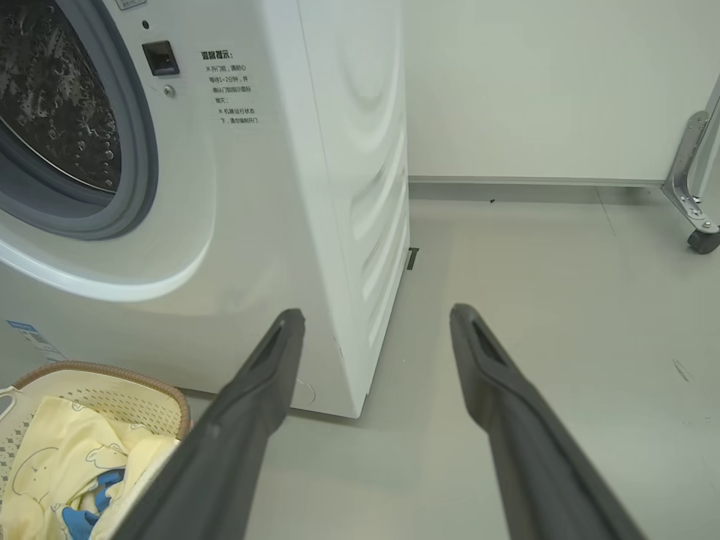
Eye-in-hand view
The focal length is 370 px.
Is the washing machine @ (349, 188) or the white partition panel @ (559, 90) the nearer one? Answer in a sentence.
The washing machine is the nearer one.
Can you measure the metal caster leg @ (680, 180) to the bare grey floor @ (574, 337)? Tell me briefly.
About 528 millimetres.
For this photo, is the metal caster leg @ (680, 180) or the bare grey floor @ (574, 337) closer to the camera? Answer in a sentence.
The bare grey floor is in front.
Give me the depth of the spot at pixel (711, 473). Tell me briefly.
Roughly 423 millimetres from the viewpoint.
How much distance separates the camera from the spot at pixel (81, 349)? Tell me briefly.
Somewhere near 594 millimetres.
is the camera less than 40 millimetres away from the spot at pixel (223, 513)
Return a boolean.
False
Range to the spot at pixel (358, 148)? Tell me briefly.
Approximately 387 millimetres.
